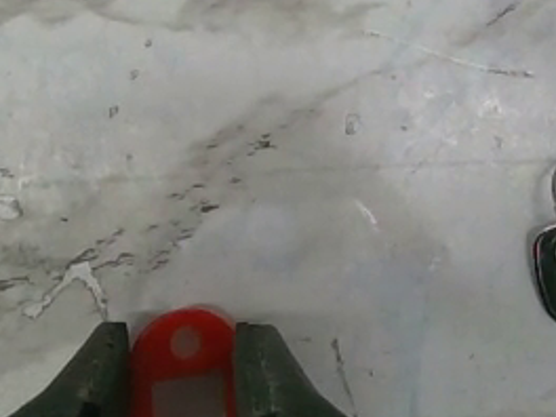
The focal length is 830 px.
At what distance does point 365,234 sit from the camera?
0.151 metres

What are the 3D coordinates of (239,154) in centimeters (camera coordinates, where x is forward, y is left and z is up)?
(15.1, 0.7, 1.0)

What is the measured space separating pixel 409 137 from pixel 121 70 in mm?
53

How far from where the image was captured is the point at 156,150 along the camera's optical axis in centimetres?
15.1

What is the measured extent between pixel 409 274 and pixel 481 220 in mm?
16

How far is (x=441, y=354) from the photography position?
0.498 feet

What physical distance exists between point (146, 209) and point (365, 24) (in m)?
0.051

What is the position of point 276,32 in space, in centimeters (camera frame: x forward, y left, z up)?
(15.0, 0.0, 3.1)

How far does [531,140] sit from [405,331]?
0.041m

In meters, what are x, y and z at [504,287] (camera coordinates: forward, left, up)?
(0.151, -0.040, -0.014)

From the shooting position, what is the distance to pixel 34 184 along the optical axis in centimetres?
15.2

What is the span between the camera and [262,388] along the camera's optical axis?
0.111 m

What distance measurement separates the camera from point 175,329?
149 mm

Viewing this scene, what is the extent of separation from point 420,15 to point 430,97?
0.048ft

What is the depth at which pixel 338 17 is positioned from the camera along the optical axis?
0.490ft

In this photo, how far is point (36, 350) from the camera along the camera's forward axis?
0.154 meters

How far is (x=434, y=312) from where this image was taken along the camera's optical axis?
151 millimetres
